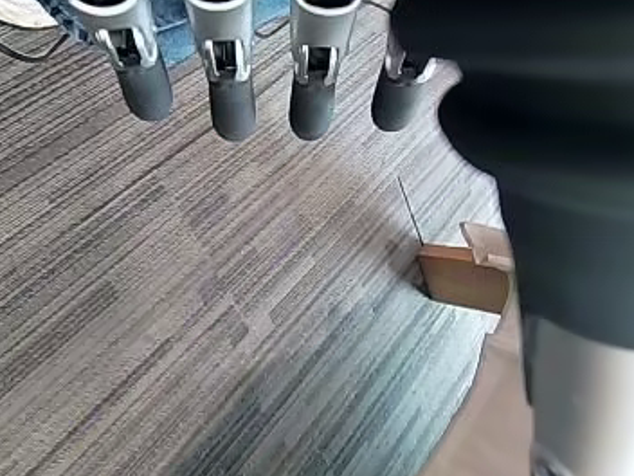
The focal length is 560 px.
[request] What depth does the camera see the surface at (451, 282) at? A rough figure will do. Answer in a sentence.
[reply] Relative to the camera, the surface at (451, 282) sits at a depth of 1.04 m.
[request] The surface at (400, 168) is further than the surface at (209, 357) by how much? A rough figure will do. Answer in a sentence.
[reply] Behind the surface at (209, 357), at a greater camera distance, sits the surface at (400, 168), by 0.25 m.
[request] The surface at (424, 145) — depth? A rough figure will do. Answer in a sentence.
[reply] The surface at (424, 145) lies at roughly 1.06 m from the camera.
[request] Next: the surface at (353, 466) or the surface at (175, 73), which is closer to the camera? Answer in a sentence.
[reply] Of the surface at (353, 466) and the surface at (175, 73), the one in front from the camera's view is the surface at (175, 73).
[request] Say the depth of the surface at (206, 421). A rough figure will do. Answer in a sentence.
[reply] In this image, the depth of the surface at (206, 421) is roughly 0.77 m.
